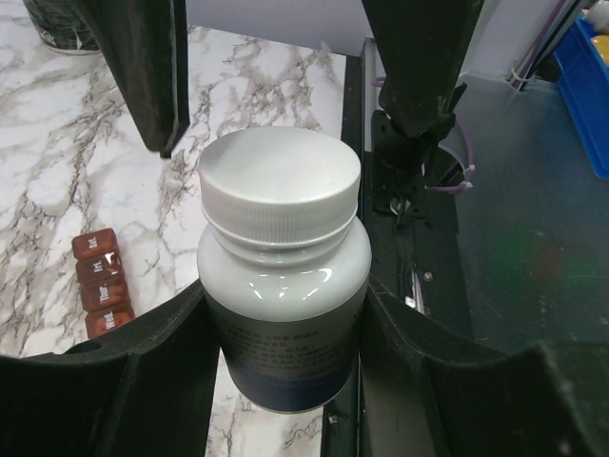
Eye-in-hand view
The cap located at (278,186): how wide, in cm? 3.5 cm
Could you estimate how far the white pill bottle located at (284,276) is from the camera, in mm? 88 mm
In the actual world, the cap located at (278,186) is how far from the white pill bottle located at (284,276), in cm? 2.2 cm
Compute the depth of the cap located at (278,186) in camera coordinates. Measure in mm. 79 mm
